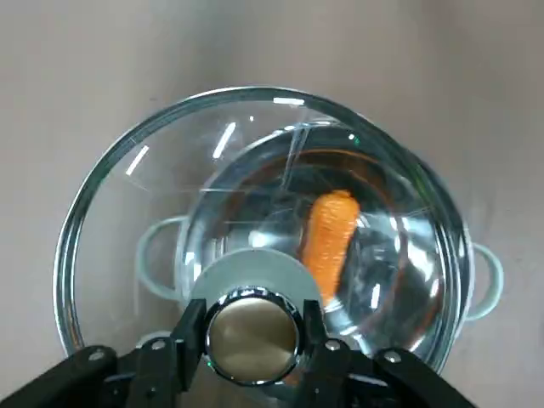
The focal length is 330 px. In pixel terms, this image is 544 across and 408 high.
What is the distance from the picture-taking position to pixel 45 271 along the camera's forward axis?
0.395 m

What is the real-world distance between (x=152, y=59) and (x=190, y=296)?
0.339 metres

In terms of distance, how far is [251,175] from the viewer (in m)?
0.259

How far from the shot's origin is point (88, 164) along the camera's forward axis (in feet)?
1.282

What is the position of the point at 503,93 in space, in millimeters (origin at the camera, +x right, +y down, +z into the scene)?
(283, -142, 402)

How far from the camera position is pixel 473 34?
39.8 centimetres

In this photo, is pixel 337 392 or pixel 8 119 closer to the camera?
pixel 337 392

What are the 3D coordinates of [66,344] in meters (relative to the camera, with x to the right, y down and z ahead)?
(-0.116, 0.076, 0.183)

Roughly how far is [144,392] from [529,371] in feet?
1.721

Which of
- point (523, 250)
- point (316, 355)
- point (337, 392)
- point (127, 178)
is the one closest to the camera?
point (337, 392)

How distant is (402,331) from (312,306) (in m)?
0.122

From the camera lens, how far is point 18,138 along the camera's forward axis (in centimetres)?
38.7

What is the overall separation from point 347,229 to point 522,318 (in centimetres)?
31.3

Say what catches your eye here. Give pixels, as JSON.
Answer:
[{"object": "glass lid", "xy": [154, 188]}]

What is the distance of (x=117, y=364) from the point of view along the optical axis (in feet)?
0.342

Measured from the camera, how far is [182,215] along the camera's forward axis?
1.084 ft

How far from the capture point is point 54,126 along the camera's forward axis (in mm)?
387
